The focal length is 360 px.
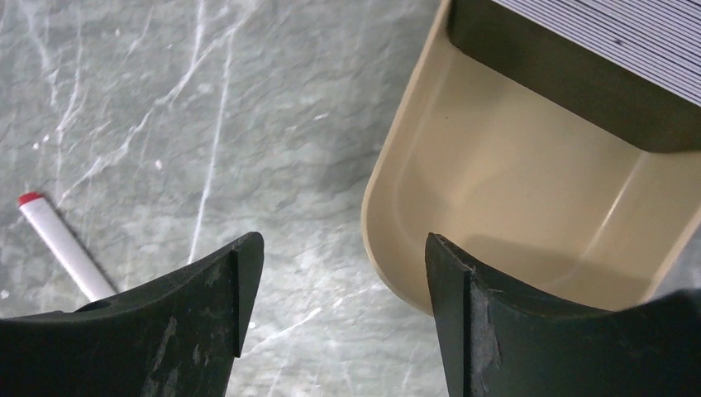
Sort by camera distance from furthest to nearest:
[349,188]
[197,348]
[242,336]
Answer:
1. [349,188]
2. [242,336]
3. [197,348]

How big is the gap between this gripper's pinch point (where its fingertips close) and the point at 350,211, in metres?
0.04

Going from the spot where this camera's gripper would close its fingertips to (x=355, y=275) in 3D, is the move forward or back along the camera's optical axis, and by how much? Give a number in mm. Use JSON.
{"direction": "forward", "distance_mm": 40}

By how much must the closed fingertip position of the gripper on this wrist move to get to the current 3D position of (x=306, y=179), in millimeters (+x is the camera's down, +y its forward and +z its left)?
(-27, 37, 21)

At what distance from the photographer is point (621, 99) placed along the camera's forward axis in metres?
0.12

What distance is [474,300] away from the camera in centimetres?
8.6

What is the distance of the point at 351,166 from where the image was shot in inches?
7.05

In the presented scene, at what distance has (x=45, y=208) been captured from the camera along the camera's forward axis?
229mm

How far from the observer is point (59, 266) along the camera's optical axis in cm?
24.3

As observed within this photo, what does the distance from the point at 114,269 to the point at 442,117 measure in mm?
224

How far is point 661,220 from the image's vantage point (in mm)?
137

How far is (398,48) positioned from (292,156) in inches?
2.92

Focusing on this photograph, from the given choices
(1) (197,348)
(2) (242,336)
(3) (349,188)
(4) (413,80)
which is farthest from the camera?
(3) (349,188)

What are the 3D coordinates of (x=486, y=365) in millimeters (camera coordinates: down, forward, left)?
(37, 79, -29)

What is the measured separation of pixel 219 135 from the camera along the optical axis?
19.4cm

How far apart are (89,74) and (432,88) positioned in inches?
7.78

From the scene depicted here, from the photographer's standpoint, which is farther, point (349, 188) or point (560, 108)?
point (349, 188)

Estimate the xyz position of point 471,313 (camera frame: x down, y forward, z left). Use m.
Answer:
(0.029, 0.088, -0.028)

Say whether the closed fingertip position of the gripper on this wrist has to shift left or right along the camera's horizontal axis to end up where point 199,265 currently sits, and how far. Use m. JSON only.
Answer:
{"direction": "left", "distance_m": 0.041}

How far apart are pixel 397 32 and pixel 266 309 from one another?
163 millimetres

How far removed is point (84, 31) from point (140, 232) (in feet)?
0.39

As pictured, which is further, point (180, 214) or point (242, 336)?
point (180, 214)

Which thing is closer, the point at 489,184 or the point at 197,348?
the point at 197,348

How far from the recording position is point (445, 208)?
16.8cm

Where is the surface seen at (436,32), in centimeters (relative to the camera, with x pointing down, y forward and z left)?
(-6.4, 14.0, -3.1)

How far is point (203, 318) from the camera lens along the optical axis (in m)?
0.09
